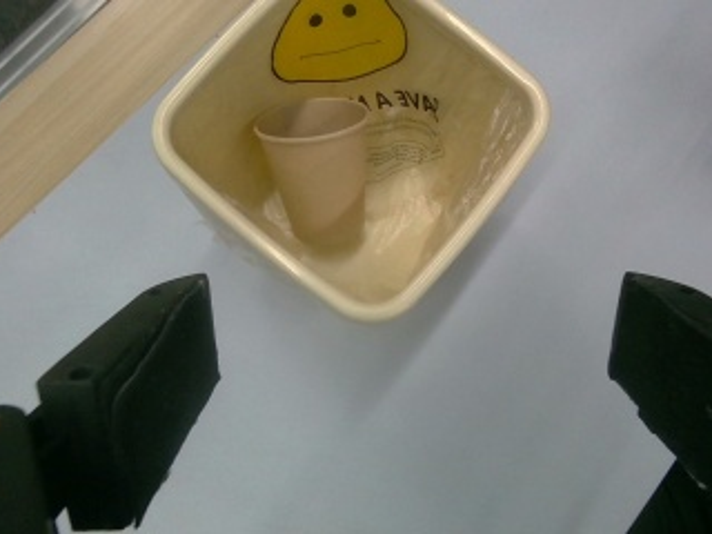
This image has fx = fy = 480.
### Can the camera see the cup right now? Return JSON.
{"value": true}

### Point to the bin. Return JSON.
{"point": [401, 243]}

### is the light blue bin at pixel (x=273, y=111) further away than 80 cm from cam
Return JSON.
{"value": null}

